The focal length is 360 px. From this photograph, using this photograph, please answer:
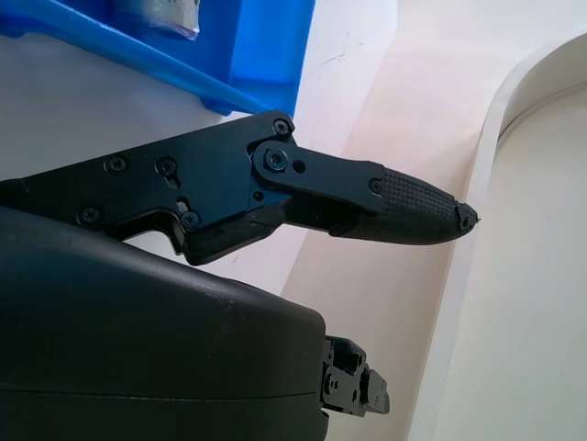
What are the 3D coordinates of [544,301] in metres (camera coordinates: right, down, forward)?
(0.440, 0.145, 0.646)

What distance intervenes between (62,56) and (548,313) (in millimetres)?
764

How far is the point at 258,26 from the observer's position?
0.291 meters

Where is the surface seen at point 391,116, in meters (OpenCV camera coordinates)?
(0.227, -0.265, 0.906)

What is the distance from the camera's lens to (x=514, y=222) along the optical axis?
72.5 centimetres

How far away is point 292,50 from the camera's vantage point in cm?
28.0

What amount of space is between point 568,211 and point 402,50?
0.577 m

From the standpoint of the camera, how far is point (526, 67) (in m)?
0.648

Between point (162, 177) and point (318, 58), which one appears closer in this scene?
point (162, 177)

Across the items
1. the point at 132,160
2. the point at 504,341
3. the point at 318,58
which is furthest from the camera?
the point at 504,341

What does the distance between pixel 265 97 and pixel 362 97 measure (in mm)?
372

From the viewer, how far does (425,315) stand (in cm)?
63.9

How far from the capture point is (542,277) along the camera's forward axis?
66.4 centimetres

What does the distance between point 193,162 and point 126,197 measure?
16mm

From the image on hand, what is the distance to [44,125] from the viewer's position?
187 millimetres

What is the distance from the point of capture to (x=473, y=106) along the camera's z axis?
32.98 inches

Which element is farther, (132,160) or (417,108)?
(417,108)

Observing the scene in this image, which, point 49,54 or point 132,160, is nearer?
point 132,160

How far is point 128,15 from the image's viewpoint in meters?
0.198

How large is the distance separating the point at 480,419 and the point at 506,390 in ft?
0.217

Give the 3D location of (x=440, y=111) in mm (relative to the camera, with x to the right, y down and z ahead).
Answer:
(335, -264, 862)

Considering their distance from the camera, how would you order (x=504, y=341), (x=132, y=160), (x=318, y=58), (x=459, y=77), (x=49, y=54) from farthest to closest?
(x=459, y=77), (x=504, y=341), (x=318, y=58), (x=49, y=54), (x=132, y=160)

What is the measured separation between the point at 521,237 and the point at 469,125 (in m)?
0.283
